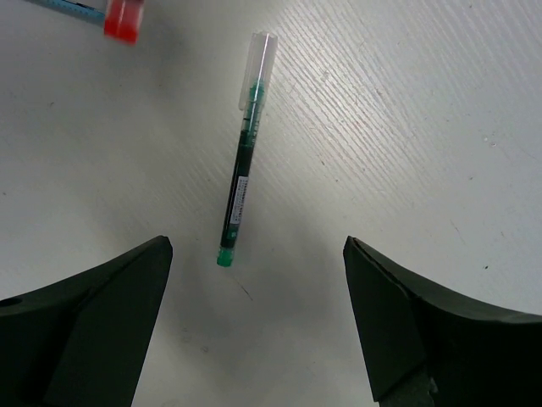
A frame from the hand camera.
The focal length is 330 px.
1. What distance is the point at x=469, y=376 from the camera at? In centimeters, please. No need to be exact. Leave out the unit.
6
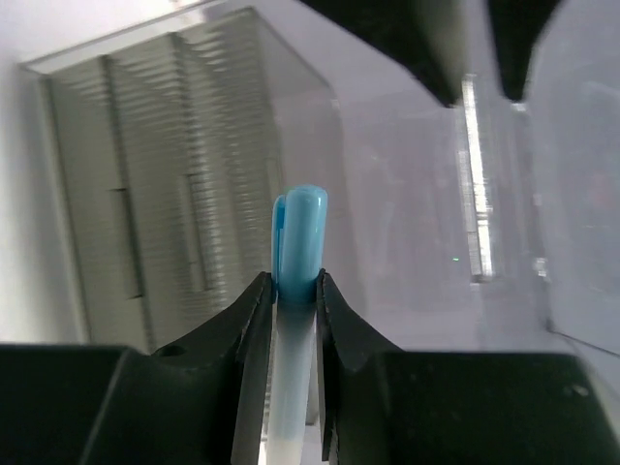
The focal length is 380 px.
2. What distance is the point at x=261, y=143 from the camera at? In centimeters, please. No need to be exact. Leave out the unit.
21
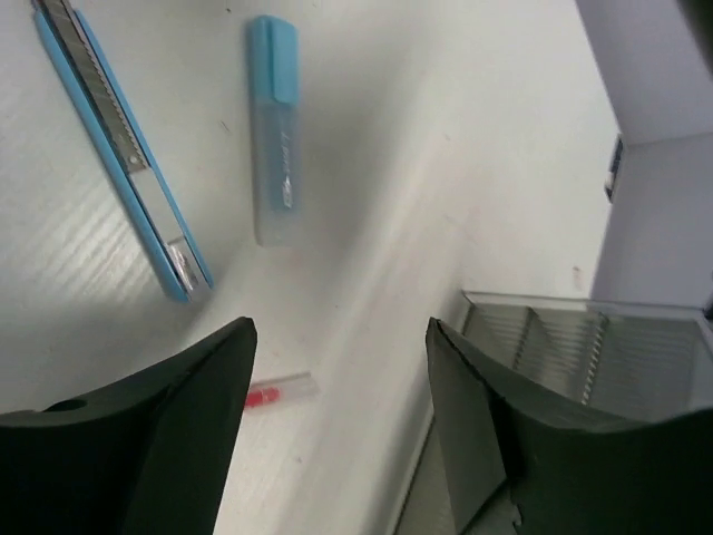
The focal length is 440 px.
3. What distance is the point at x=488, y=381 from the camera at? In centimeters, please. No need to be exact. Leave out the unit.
9
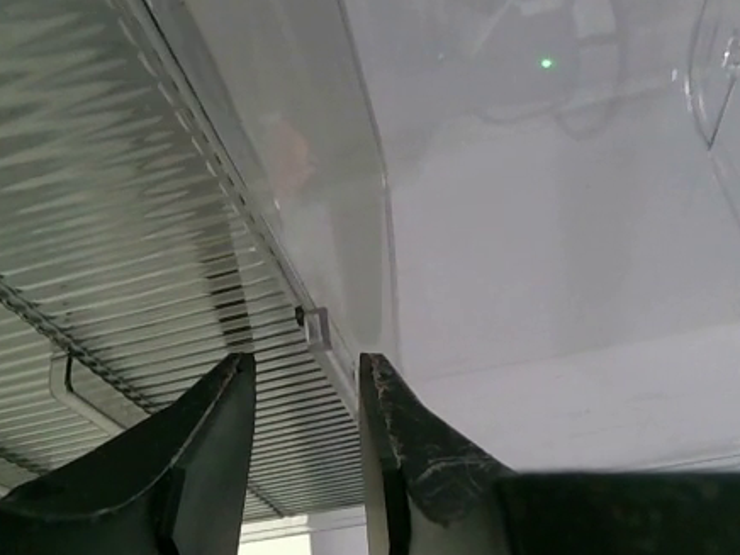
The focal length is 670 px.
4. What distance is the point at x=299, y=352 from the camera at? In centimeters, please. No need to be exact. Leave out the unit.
15
